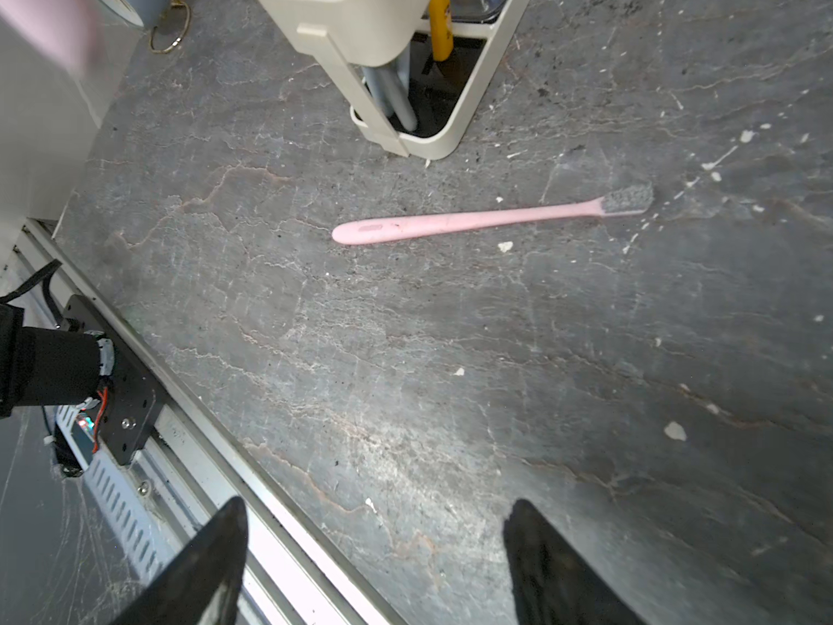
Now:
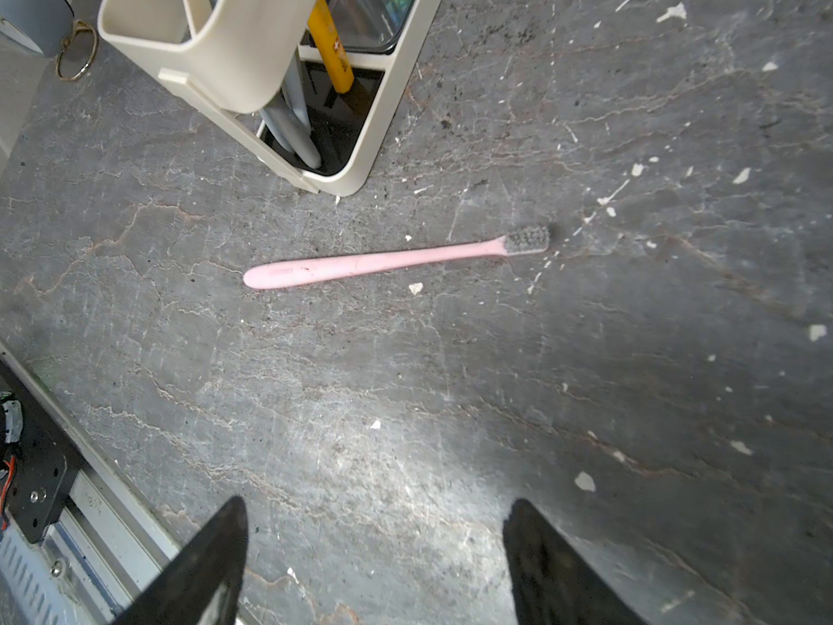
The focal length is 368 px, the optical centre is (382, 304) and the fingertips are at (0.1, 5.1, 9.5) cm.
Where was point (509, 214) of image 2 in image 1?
[606, 178]
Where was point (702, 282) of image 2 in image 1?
[812, 245]
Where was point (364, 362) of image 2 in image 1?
[450, 314]
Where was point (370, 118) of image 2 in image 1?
[470, 84]
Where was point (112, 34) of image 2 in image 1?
out of view
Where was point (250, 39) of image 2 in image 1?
out of view
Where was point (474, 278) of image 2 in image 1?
[566, 237]
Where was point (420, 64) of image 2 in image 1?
[518, 35]
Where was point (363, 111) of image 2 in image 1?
[459, 78]
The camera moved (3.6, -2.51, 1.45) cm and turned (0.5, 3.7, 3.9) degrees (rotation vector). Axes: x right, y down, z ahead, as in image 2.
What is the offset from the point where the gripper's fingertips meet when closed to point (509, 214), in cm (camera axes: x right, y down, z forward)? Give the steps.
In image 1: (606, 178)
Lens distortion: small
Without the rotation = (606, 178) rotated by (-0.5, -3.7, -3.9) degrees = (566, 172)
Parallax in x = 566 − 509 = 57 px
Pixels from centre = 566 − 382 = 184 px
Depth = (focal length × move right − pixels from centre × move ahead) / parallax = (368 × 3.6 − 184 × 1.45) / 57 = (1324.8 − 266.8) / 57 = 1058 / 57 = 18.6 cm
Right of the camera ≈ 6.4 cm
Down from the camera ≈ -4.2 cm
From the fingertips = (right, down, depth) − fingertips = (6.4, -4.2, 18.6) − (0.1, 5.1, 9.5) = (6.3, -9.3, 9.1) cm
Between the fingers? no
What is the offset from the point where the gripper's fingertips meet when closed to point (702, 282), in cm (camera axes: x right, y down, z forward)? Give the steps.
In image 1: (812, 245)
Lens distortion: small
Without the rotation = (812, 245) rotated by (-0.5, -3.7, -3.9) degrees = (755, 226)
Parallax in y = 226 − 282 = -56 px
Pixels from centre = 226 − 304 = -78 px
Depth = (focal length × move down − pixels from centre × move ahead) / parallax = (368 × (-2.51) − (-78) × 1.45) / (-56) = (-923.68 − (-113.1)) / (-56) = -810.58 / (-56) = 14.5 cm
Right of the camera = (x − centre x) × depth / focal length = (702 − 382) × 14.5 / 368 = 12.6 cm
Down from the camera = (y − centre y) × depth / focal length = (282 − 304) × 14.5 / 368 = -0.9 cm
From the fingertips = (right, down, depth) − fingertips = (12.6, -0.9, 14.5) − (0.1, 5.1, 9.5) = (12.5, -6.0, 5.0) cm
Between the fingers? no
